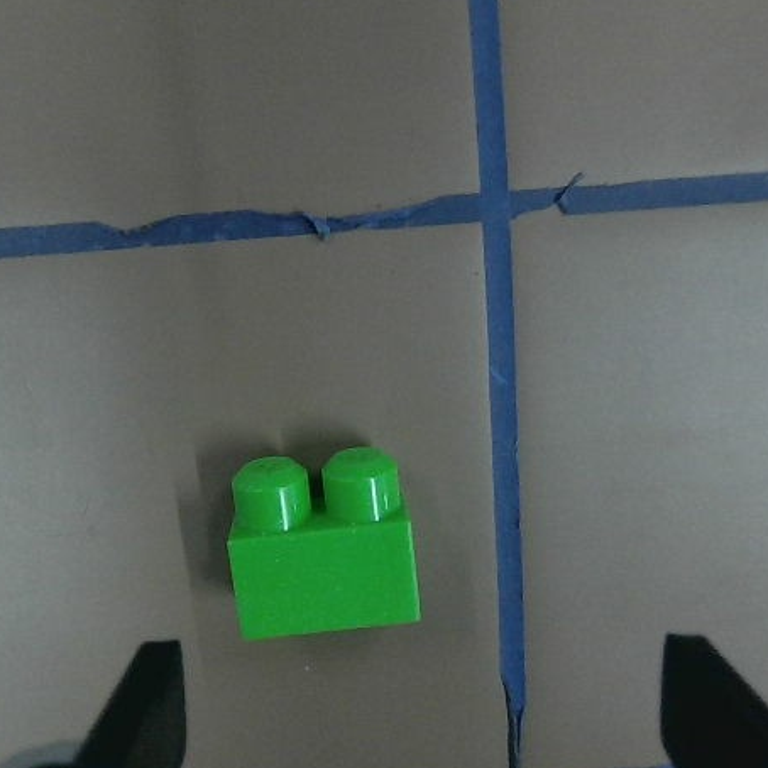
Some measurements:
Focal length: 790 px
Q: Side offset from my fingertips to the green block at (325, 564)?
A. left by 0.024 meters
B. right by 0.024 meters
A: A.
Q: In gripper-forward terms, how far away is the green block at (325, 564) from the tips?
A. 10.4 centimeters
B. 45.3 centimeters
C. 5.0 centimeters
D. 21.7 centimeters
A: A.
